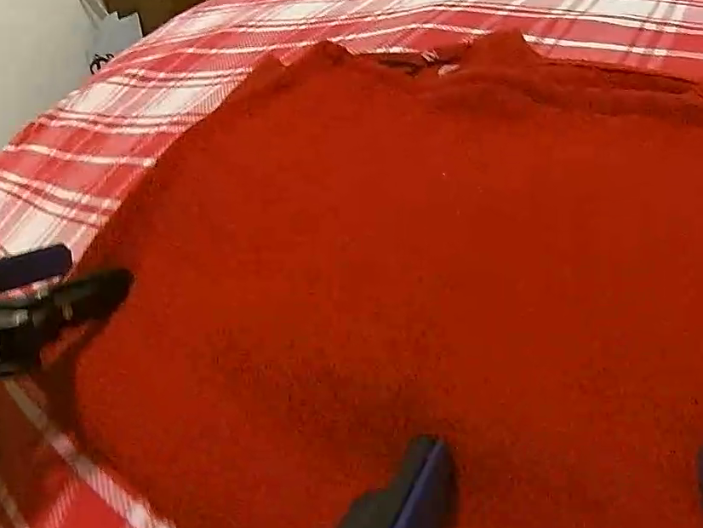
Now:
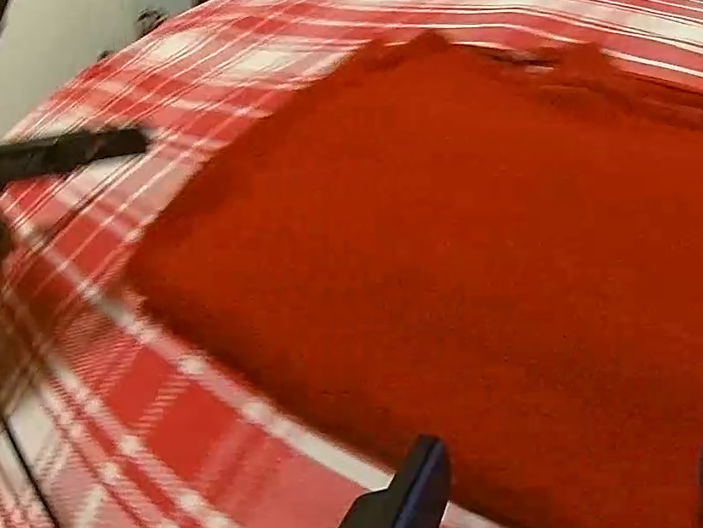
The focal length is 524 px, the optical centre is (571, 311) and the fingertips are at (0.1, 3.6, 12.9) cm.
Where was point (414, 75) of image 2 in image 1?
[312, 94]
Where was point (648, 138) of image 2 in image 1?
[593, 130]
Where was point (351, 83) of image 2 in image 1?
[246, 112]
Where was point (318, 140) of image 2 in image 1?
[218, 180]
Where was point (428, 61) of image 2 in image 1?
[327, 77]
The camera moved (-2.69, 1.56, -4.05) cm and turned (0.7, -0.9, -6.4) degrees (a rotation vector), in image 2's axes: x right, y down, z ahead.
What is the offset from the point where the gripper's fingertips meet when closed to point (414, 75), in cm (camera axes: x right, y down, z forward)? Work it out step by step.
Match in image 1: (312, 94)
Lens distortion: too large to triangulate
Depth ≈ 27.7 cm
Right of the camera ≈ -9.3 cm
Down from the camera ≈ -13.9 cm
Offset = (right, down, depth) − fingertips = (-9.3, -13.9, 27.7) − (0.1, 3.6, 12.9) = (-9.4, -17.5, 14.8) cm
Is that point where the fingertips would close? no
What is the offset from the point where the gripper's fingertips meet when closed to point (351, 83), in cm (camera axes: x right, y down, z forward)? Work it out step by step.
Match in image 1: (246, 112)
Lens distortion: too large to triangulate
Depth ≈ 26.3 cm
Right of the camera ≈ -12.7 cm
Down from the camera ≈ -13.2 cm
Offset = (right, down, depth) − fingertips = (-12.7, -13.2, 26.3) − (0.1, 3.6, 12.9) = (-12.8, -16.8, 13.4) cm
Is that point where the fingertips would close? no
